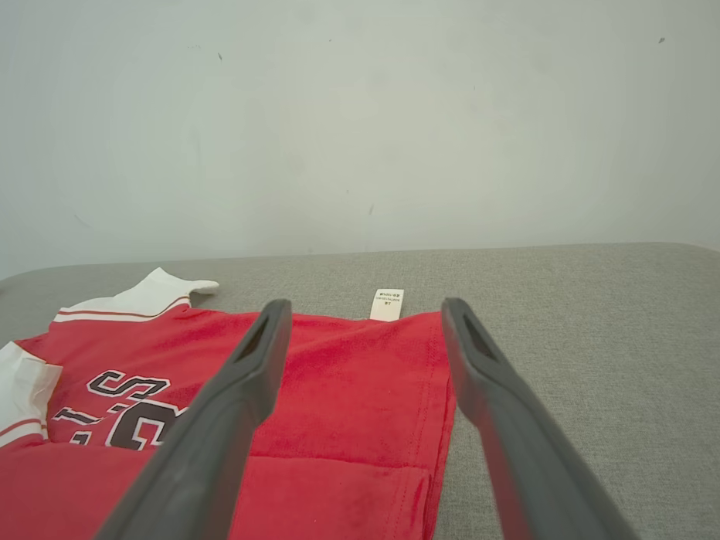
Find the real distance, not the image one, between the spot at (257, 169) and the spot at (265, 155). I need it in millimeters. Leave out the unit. 27
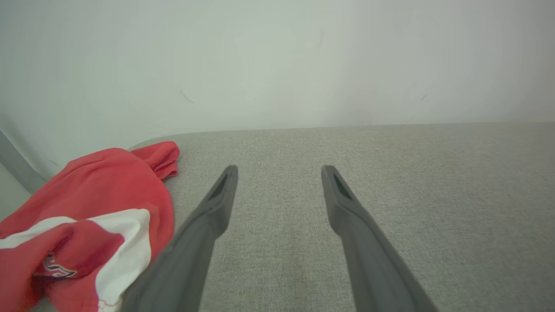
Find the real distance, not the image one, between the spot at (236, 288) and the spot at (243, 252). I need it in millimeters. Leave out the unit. 27
